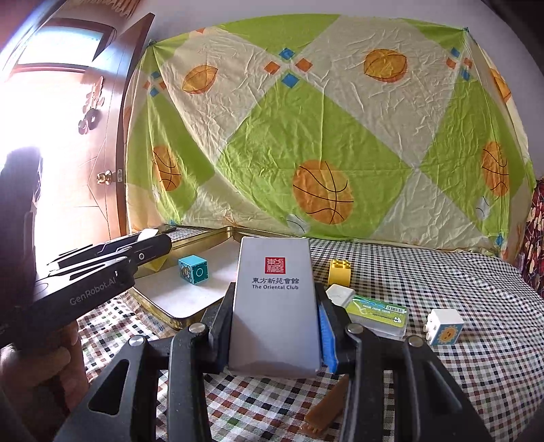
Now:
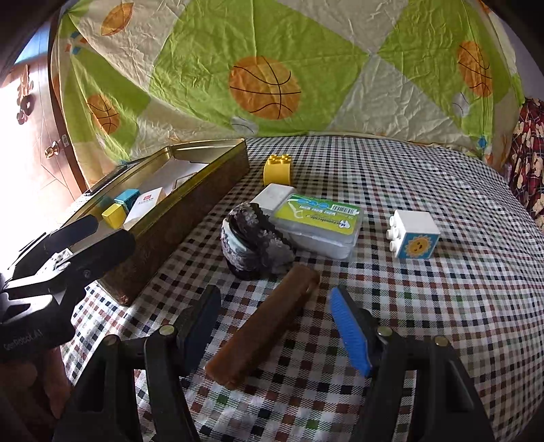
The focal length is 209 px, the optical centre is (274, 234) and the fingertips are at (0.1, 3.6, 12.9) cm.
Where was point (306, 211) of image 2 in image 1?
[368, 309]
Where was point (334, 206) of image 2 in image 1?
[388, 306]
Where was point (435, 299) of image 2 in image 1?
[460, 370]
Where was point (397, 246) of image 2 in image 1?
[433, 335]
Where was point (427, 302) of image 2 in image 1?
[454, 373]
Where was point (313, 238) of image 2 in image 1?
[374, 329]
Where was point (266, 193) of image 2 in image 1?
[332, 292]
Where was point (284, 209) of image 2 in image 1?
[351, 306]
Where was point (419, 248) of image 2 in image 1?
[448, 336]
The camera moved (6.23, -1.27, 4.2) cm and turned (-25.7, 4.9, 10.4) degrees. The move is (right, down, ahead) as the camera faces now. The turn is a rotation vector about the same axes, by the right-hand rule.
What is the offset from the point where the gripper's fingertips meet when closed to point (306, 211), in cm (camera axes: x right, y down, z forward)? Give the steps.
In image 1: (368, 309)
Lens distortion: too large to triangulate
Estimated depth ≈ 18.4 cm
Right of the camera = (x - centre x) · depth / focal length = (306 - 274) · 18.4 / 209 = 2.8 cm
Down from the camera = (y - centre y) · depth / focal length = (211 - 234) · 18.4 / 209 = -2.0 cm
From the fingertips = (right, down, depth) - fingertips = (2.8, -2.0, 18.4) - (0.1, 3.6, 12.9) = (2.7, -5.6, 5.5) cm
Between the fingers? no
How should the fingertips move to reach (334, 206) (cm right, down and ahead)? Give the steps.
In image 1: (388, 306)
Lens distortion: too large to triangulate
Estimated depth ≈ 18.6 cm
Right of the camera ≈ 5.6 cm
Down from the camera ≈ -2.6 cm
From the fingertips = (right, down, depth) - fingertips = (5.6, -2.6, 18.6) - (0.1, 3.6, 12.9) = (5.5, -6.2, 5.7) cm
Between the fingers? no
